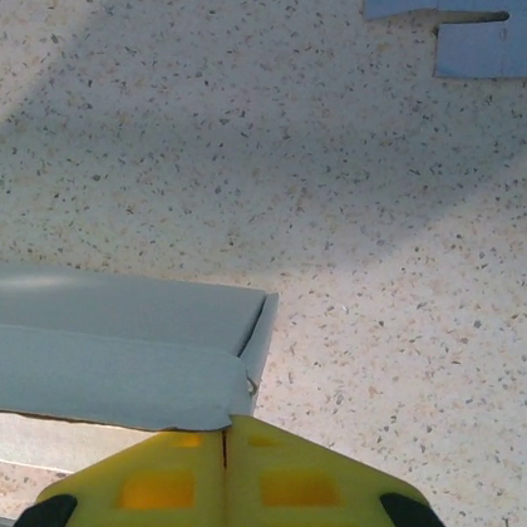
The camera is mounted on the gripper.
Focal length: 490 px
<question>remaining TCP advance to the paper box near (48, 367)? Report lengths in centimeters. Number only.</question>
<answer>1.5</answer>
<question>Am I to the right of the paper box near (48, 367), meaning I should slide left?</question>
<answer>yes</answer>
